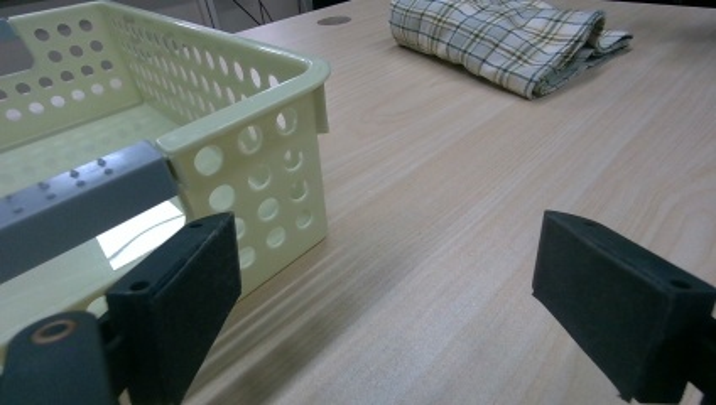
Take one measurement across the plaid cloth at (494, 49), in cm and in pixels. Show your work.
True size: about 18.5 cm
Edge pixels: (416, 49), (620, 49)
Size in pixels = 620 - 416 = 204 px
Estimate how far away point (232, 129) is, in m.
0.10
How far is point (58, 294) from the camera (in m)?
0.17
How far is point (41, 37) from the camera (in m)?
0.28
